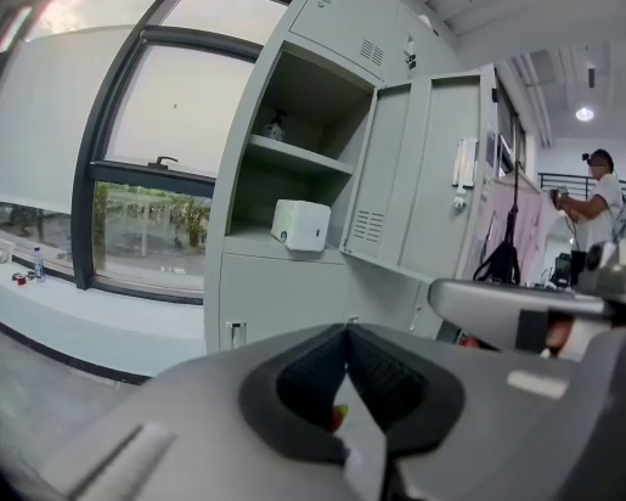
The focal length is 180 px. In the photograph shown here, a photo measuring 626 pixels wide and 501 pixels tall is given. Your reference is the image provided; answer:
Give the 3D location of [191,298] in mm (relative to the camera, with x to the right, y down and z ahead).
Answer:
(-682, 275, 949)

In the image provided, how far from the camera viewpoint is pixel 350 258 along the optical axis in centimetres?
41.4

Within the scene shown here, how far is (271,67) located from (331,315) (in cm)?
55.4

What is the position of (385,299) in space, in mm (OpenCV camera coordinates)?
(205, 144, 492)

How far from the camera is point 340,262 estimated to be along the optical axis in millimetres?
408

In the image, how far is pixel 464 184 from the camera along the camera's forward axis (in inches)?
8.55

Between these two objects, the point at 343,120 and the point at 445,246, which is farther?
the point at 343,120

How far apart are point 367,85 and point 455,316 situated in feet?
1.642

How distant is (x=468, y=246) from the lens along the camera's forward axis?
217 millimetres

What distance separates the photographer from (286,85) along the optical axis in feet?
1.302

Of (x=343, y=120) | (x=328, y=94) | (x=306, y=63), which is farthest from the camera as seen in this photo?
(x=343, y=120)

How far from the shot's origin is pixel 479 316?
61 millimetres

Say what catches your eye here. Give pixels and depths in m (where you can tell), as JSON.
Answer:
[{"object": "person", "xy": [603, 200]}, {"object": "tissue box", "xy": [302, 225], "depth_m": 0.335}]

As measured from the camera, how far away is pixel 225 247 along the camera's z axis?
321mm

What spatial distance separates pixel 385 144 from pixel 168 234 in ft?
4.031

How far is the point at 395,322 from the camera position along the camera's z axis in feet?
1.775

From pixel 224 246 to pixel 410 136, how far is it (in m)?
0.401

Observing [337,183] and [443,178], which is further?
[337,183]
